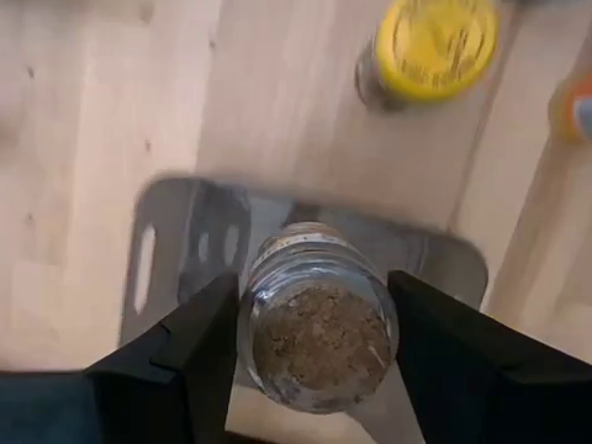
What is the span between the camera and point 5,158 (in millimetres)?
295

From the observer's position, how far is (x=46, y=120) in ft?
0.94

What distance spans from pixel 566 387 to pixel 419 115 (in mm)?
251

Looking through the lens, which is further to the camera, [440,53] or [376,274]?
[440,53]

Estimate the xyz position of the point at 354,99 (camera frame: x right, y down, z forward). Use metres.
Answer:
(0.039, -0.084, 0.276)

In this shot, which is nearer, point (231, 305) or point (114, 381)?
point (114, 381)

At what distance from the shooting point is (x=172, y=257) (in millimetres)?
308

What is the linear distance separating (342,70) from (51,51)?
20.8cm

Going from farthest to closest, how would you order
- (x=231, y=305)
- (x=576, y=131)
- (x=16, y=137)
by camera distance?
(x=16, y=137), (x=576, y=131), (x=231, y=305)

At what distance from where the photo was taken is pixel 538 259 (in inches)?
11.64

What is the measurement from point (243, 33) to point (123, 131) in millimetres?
111

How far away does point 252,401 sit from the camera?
33.6 centimetres

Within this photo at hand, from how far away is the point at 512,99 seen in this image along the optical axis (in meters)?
0.27

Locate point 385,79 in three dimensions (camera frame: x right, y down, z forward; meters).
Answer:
(0.040, -0.064, 0.182)

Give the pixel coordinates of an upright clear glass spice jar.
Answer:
(318, 323)

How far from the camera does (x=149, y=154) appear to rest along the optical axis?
290 mm

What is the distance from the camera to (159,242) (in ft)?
1.00

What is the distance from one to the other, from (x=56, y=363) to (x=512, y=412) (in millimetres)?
381
